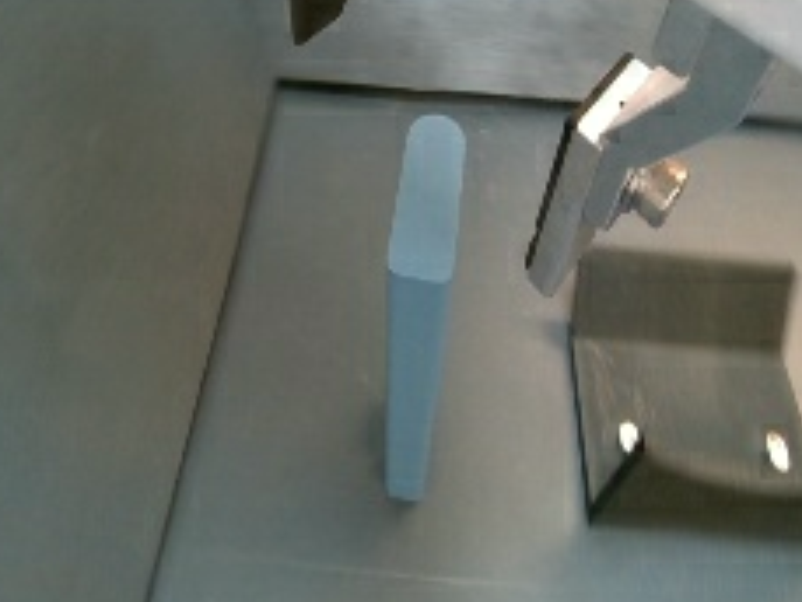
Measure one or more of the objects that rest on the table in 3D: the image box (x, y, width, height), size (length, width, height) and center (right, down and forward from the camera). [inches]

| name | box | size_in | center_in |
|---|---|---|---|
| light blue block | [385, 116, 81, 384] | [2.1, 0.8, 5.9] | [0.3, 0.3, 9.3] |

